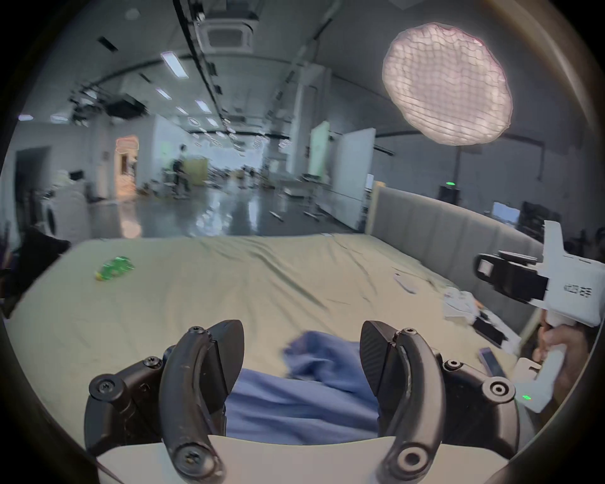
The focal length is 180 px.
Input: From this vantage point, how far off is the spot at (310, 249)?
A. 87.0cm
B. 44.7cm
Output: A.
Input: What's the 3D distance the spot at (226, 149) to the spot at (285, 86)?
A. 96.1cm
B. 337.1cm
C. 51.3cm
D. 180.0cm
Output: B.
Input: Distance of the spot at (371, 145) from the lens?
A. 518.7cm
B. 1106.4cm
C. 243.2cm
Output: C.
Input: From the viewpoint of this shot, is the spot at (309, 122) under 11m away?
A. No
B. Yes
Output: B.
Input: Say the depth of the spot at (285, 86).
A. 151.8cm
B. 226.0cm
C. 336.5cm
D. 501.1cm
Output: D.
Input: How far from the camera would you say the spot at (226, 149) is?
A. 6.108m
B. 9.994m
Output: A.
